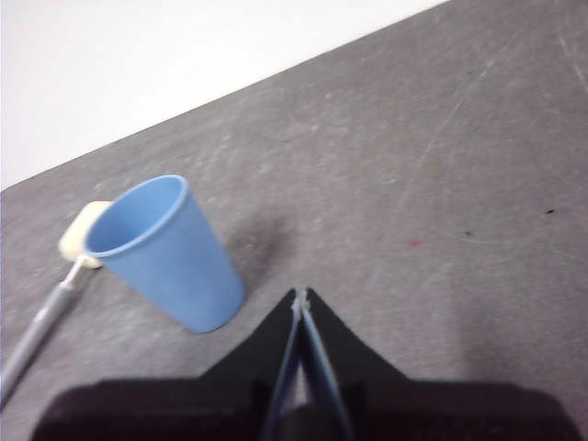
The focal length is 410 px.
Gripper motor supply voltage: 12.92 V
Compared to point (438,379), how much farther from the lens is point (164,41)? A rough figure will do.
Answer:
0.51 m behind.
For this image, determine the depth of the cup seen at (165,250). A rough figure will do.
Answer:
0.27 m from the camera.
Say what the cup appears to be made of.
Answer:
It looks like it is made of smooth plastic.
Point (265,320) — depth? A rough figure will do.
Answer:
Point (265,320) sits about 0.11 m away.
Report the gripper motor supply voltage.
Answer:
12.92 V
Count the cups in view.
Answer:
One cup.
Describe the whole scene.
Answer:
A blue cup stands on a worn, dark grey surface, with a pale, rounded object and a grey rod-like handle beside it on the left. Dark gripper fingers reach in from the bottom edge, and a plain white area fills the upper left. The view is tilted, and the surface has scratches and a small red mark.
